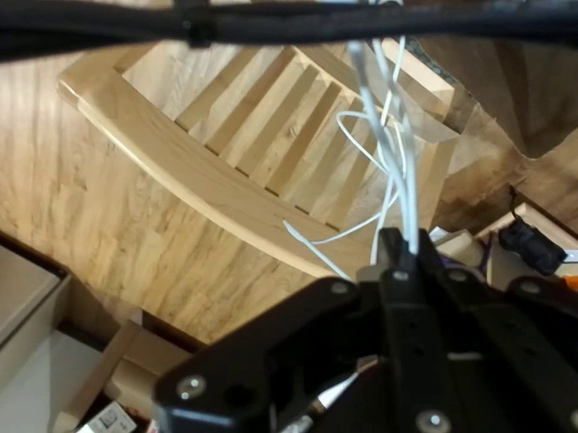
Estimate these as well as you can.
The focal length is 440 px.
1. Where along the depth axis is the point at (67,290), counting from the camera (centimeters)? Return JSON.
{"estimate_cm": 298.7}
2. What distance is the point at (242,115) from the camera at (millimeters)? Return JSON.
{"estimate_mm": 597}
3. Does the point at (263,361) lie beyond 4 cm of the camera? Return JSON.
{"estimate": true}
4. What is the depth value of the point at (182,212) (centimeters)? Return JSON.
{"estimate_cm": 202.9}
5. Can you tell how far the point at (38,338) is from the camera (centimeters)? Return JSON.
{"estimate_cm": 297.2}
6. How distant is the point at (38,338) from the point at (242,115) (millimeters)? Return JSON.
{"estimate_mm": 2970}
